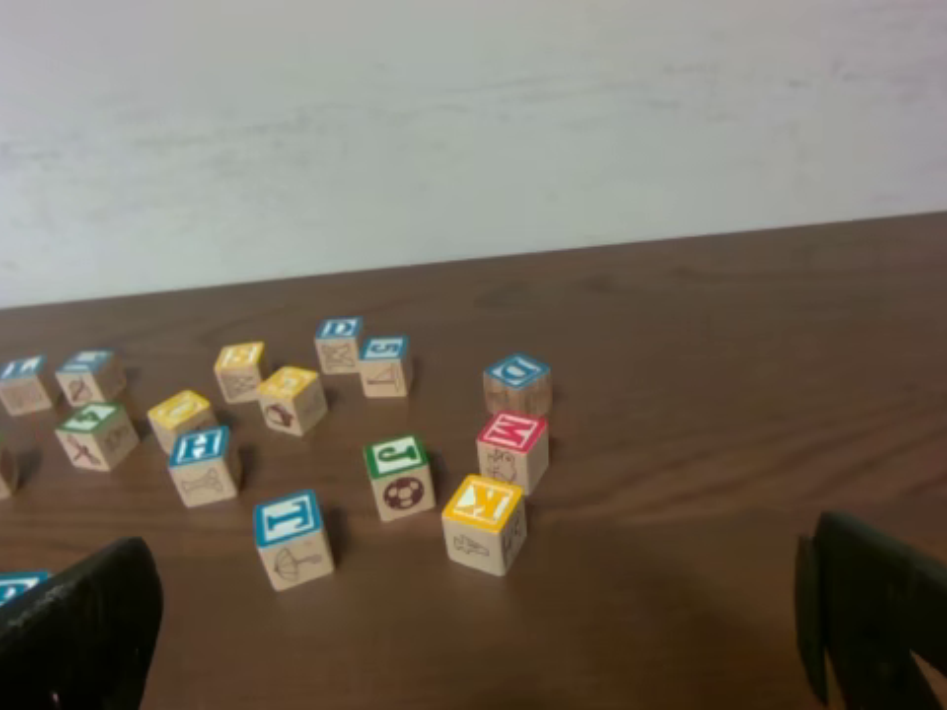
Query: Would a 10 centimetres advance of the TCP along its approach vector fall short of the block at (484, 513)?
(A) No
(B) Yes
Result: (B)
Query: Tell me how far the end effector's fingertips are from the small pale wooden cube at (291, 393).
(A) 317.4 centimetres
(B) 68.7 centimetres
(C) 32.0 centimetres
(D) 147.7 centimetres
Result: (C)
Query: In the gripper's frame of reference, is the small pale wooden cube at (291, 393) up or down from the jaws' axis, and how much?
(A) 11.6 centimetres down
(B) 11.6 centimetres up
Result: (A)
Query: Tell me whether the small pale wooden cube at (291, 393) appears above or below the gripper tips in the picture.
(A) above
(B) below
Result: (A)
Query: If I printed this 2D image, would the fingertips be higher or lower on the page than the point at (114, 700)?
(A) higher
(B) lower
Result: (A)
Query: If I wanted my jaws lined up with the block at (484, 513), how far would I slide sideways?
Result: 0.7 centimetres to the right
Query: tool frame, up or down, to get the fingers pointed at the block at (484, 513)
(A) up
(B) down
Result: (B)
